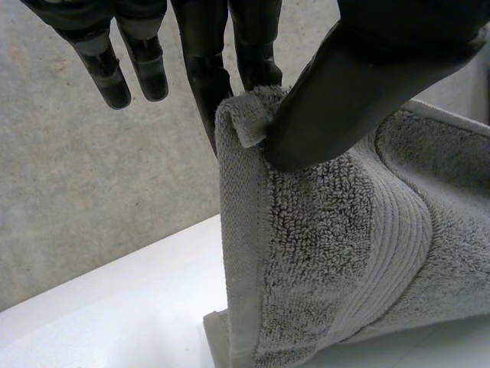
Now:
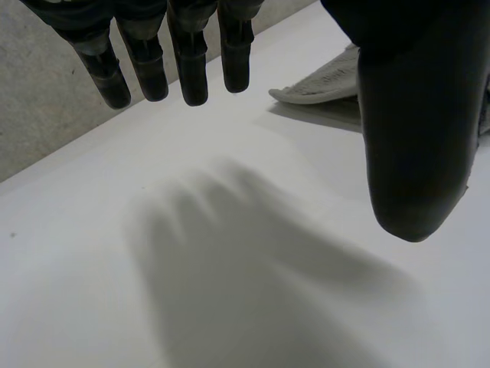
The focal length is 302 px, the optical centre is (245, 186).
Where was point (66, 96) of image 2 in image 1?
[127, 222]
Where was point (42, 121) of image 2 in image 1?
[103, 239]
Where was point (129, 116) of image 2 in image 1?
[173, 246]
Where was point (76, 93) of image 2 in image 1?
[135, 220]
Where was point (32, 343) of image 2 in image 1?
out of view
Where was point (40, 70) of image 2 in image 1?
[113, 202]
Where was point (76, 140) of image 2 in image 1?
[125, 258]
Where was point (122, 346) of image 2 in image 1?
out of view
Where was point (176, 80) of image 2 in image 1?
[215, 215]
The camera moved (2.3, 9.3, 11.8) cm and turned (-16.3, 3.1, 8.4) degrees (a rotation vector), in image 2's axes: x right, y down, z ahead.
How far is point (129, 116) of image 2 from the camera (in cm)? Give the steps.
Match in image 1: (173, 246)
Lens distortion: small
With the camera's turn undone = (173, 246) rotated by (16.3, -3.1, -8.4) degrees = (160, 171)
Disparity in y = 171 − 116 = 55 px
Pixels from centre = 171 − 186 = -15 px
Depth = (focal length × move down − pixels from centre × move ahead) ÷ disparity = (302 × 9.3 − (-15) × 11.8) ÷ 55 = (2808.6 − (-177)) ÷ 55 = 2985.6 ÷ 55 = 54.3 cm
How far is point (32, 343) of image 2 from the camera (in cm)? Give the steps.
Match in image 1: out of view, so can't triangulate
Depth by eye ≈ 16.3 cm
